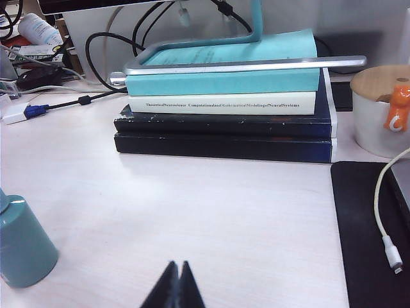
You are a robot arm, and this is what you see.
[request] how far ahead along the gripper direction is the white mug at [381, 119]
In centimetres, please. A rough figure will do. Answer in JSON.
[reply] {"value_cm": 23}
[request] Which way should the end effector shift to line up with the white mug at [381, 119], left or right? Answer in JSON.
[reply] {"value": "right"}
